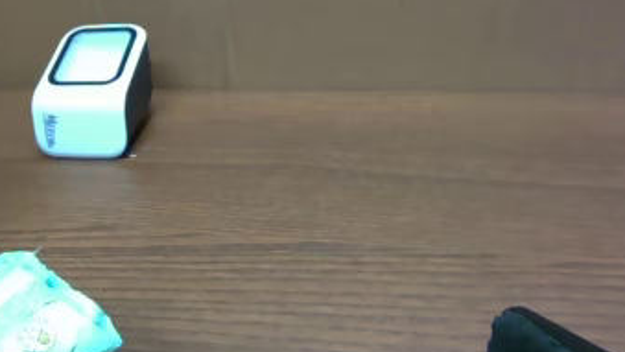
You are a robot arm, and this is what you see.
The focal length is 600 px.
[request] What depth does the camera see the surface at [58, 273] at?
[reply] 38.5 centimeters
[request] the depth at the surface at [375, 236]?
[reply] 42.1 centimeters
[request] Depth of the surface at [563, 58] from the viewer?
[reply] 58.9 centimeters
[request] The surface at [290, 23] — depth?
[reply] 59.7 centimeters
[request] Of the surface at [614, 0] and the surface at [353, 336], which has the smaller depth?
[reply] the surface at [353, 336]
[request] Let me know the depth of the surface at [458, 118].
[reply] 56.7 centimeters
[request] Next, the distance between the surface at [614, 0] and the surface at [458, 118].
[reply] 16.6 centimeters
